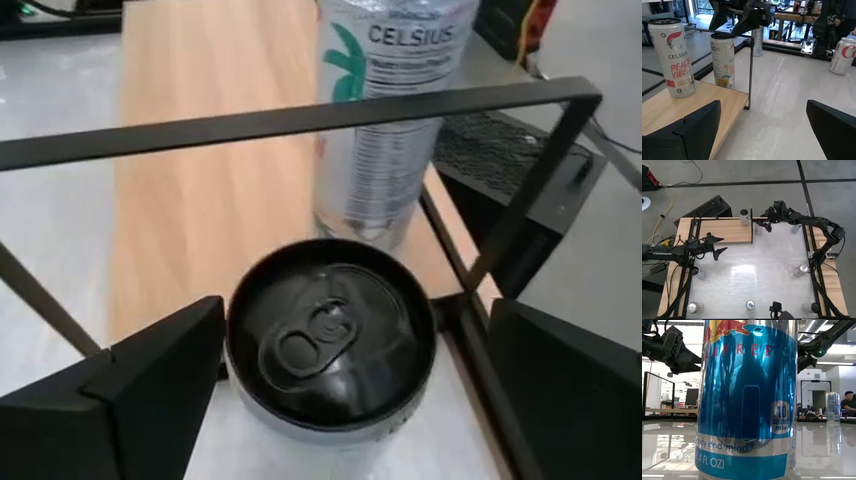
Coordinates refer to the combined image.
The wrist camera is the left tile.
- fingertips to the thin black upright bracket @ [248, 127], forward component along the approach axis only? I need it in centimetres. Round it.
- ~3 cm
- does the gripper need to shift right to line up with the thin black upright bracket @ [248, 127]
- no
